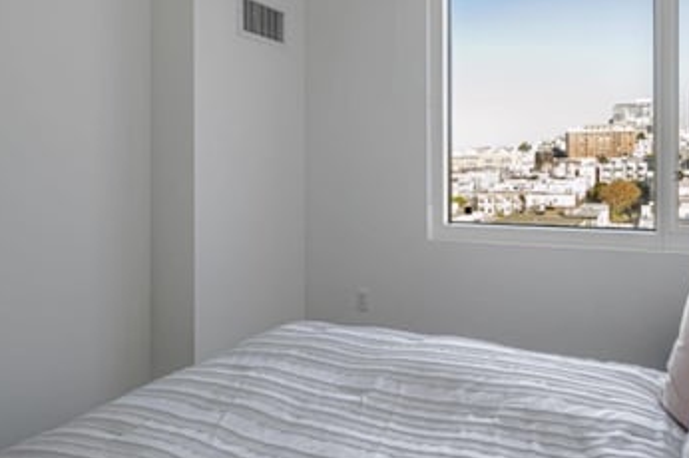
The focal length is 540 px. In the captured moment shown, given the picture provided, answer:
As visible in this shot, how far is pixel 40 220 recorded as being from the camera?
8.18 feet

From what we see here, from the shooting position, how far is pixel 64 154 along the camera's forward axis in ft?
8.38

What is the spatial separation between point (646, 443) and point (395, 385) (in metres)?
0.67

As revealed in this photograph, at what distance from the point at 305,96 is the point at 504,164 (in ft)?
4.29

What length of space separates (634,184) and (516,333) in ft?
3.25

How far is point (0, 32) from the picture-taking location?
7.56 feet

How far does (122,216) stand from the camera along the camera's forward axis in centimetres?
280

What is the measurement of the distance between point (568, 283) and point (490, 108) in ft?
3.47

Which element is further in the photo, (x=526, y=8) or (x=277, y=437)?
(x=526, y=8)

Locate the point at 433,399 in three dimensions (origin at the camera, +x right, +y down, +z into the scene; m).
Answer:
(0.25, 0.44, 1.46)

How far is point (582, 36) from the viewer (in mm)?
2544

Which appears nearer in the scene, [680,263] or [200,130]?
[680,263]

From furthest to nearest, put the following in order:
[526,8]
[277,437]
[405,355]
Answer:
[526,8] > [405,355] > [277,437]

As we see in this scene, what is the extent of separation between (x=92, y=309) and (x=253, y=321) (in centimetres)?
77

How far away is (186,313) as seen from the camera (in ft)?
9.27

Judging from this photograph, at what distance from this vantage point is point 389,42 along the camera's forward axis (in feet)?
9.93

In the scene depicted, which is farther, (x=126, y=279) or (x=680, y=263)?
(x=126, y=279)

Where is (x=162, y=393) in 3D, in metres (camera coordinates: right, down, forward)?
(-0.45, 0.41, 1.59)

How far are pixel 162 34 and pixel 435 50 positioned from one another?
4.58 ft

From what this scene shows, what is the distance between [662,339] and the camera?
235cm

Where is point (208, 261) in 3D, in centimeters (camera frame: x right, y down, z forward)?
(-63, 14, 286)

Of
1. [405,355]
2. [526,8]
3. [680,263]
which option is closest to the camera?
[405,355]

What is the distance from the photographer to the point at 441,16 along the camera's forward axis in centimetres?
290
